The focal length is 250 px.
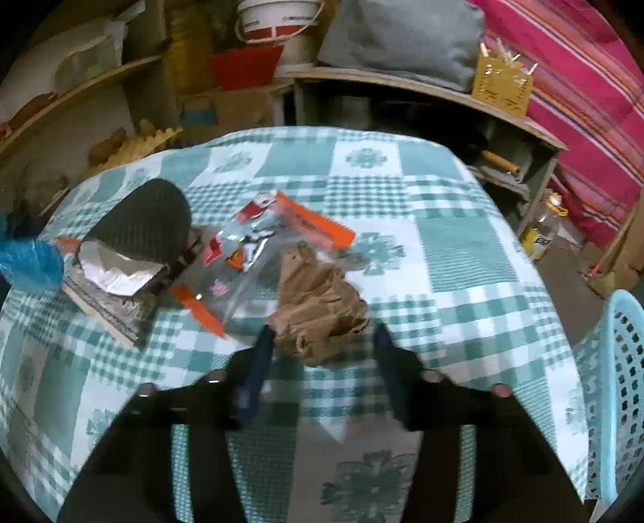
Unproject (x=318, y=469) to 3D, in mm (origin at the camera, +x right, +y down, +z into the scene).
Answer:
(-2, 97, 88)

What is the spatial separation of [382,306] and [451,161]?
24.6 cm

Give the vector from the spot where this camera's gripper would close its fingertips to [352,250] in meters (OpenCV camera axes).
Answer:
(0.020, -0.047, 0.050)

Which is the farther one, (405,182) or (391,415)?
(405,182)

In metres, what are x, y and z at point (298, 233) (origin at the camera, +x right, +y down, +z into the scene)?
(-0.014, -0.017, 0.138)

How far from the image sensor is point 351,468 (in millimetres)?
87

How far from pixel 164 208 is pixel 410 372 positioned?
0.161m

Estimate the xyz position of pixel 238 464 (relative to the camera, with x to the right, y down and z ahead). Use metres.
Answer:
(-0.042, 0.099, 0.087)

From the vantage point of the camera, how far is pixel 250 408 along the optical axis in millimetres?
70

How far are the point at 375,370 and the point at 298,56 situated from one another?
919 mm

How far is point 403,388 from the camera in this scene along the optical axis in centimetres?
7.1

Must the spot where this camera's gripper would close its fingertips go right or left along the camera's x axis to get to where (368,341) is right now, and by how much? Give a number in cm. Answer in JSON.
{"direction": "right", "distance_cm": 2.4}

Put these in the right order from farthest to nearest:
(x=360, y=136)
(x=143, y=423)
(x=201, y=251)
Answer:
(x=360, y=136)
(x=201, y=251)
(x=143, y=423)

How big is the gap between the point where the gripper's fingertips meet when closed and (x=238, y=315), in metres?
0.055

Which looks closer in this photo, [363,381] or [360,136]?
[363,381]

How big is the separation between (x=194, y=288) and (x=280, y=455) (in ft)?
0.363

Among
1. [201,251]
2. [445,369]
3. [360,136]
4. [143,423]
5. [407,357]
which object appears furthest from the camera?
[360,136]

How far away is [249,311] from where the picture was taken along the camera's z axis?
0.479ft

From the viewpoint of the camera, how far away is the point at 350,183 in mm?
238

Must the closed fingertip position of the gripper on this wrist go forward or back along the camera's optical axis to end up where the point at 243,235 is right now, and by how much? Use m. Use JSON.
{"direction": "forward", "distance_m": 0.019}

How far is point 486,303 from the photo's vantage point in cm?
14.3

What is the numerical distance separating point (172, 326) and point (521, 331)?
23.6 centimetres

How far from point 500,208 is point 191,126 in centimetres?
104.1

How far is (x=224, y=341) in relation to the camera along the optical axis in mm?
132

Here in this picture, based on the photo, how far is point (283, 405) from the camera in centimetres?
11.0

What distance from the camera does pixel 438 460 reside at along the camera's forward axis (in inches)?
1.62
